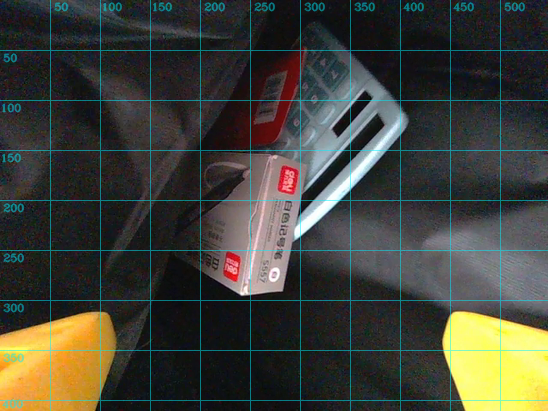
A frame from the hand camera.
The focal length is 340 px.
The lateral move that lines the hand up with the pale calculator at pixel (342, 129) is 34 mm right.
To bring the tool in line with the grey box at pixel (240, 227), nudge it left.
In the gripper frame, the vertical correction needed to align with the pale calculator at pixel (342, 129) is 31 mm up.
